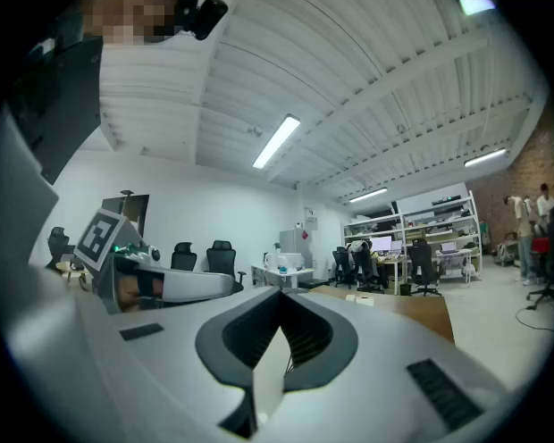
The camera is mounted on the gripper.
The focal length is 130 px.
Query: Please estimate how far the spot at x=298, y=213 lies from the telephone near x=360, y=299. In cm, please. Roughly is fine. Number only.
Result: 291
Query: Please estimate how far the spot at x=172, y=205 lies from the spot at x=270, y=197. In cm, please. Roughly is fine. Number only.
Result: 207
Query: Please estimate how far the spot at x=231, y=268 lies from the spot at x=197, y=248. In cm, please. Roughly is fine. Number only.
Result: 74
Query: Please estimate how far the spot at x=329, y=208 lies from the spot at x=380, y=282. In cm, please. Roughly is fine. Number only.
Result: 264
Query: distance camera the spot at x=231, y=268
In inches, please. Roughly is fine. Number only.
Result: 88
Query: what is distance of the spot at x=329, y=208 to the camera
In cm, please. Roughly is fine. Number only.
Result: 420
